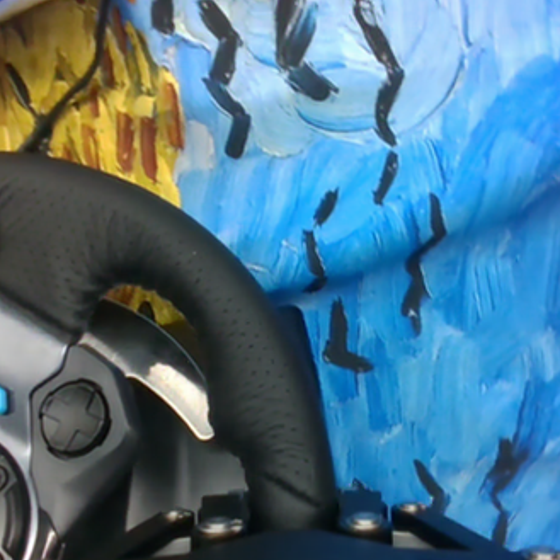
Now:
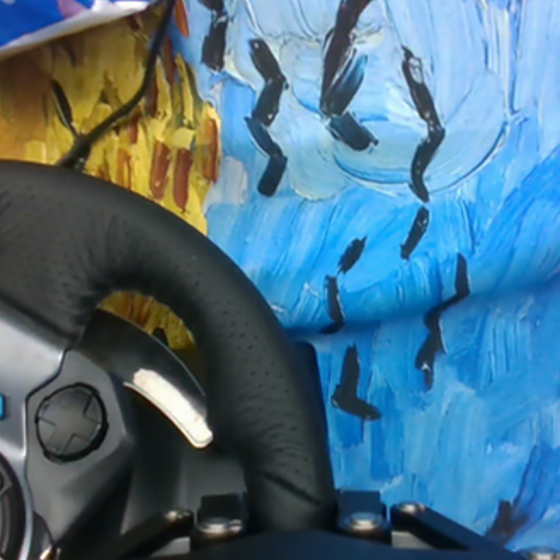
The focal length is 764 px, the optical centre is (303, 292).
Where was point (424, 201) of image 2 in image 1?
[392, 145]
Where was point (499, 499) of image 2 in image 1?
[499, 437]
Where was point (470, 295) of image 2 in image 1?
[447, 235]
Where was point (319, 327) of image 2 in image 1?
[302, 285]
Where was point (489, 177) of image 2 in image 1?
[453, 114]
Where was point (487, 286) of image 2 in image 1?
[463, 224]
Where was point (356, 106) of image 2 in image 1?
[312, 55]
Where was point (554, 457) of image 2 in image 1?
[548, 390]
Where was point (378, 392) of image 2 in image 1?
[368, 344]
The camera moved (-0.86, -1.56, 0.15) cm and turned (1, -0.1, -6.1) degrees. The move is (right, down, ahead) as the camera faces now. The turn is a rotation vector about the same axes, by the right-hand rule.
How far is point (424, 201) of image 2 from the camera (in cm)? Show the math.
Match in image 1: (392, 145)
Lens distortion: small
Corrected for the turn = (392, 145) rotated by (-1, 0.1, 6.1) degrees = (407, 169)
Parallax in y = 169 − 201 = -32 px
Pixels from centre = 169 − 292 = -123 px
Depth = (focal length × move down − pixels from centre × move ahead) ÷ parallax = (764 × (-1.56) − (-123) × 0.15) ÷ (-32) = (-1191.84 − (-18.45)) ÷ (-32) = -1173.39 ÷ (-32) = 36.7 cm
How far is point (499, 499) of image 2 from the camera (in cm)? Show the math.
Match in image 1: (499, 437)
Lens distortion: small
Corrected for the turn = (499, 437) rotated by (-1, 0.1, 6.1) degrees = (484, 471)
Parallax in y = 471 − 499 = -28 px
Pixels from centre = 471 − 292 = 179 px
Depth = (focal length × move down − pixels from centre × move ahead) ÷ parallax = (764 × (-1.56) − 179 × 0.15) ÷ (-28) = (-1191.84 − 26.85) ÷ (-28) = -1218.69 ÷ (-28) = 43.5 cm
